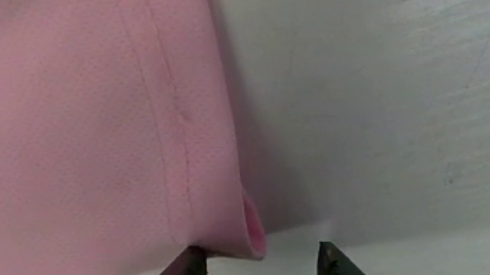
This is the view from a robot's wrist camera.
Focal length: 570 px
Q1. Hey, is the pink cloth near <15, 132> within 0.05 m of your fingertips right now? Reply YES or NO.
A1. NO.

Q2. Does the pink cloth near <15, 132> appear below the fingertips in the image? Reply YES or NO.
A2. NO.

